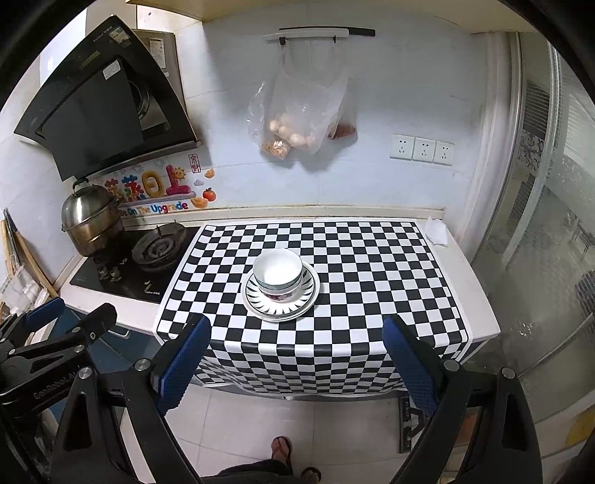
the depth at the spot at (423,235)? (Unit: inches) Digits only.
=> 29.5
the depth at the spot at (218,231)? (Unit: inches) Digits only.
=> 33.8
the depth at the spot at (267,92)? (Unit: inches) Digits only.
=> 20.8
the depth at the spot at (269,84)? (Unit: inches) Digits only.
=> 20.4
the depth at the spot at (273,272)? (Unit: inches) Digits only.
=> 20.2
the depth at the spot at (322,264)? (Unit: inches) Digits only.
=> 26.7
